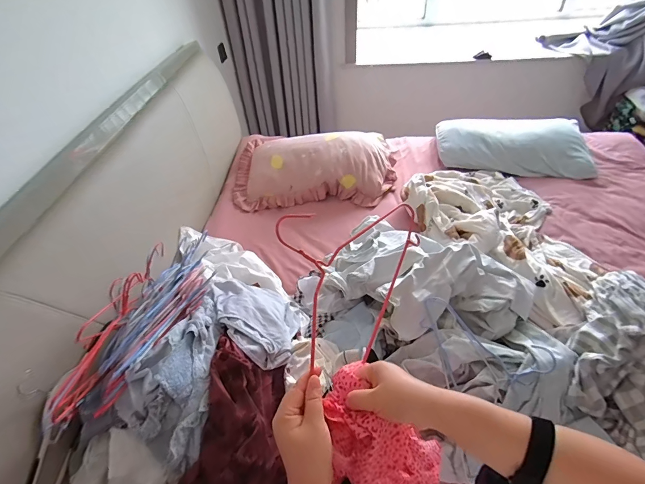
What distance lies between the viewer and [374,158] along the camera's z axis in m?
1.57

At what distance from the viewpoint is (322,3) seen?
209.6 cm

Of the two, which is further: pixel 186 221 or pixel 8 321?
pixel 186 221

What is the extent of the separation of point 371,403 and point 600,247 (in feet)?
4.29

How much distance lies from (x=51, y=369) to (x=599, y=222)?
6.475ft

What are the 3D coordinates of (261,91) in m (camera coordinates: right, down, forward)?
(-0.427, -1.055, 2.466)

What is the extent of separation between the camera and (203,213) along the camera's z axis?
174.1cm

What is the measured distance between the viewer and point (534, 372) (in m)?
0.80

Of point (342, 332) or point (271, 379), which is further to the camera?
point (342, 332)

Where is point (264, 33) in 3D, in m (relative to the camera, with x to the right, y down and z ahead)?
(-0.364, -1.307, 2.206)

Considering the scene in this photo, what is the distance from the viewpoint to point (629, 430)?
0.78m

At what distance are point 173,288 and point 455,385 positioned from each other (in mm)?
740

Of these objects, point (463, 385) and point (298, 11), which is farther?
point (298, 11)

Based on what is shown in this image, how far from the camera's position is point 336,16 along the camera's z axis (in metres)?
2.18

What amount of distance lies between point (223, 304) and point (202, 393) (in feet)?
0.77

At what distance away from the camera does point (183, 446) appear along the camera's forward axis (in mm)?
662

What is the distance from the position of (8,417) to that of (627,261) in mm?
1942

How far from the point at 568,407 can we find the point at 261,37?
93.68 inches

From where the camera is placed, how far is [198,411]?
2.278 ft

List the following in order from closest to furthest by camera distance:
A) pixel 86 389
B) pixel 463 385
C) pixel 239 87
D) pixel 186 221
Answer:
pixel 86 389
pixel 463 385
pixel 186 221
pixel 239 87

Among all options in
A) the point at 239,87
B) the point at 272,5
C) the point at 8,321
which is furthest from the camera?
the point at 239,87

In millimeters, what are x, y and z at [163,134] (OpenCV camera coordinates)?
(-695, -470, 1538)

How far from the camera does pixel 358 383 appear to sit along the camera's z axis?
0.45 meters
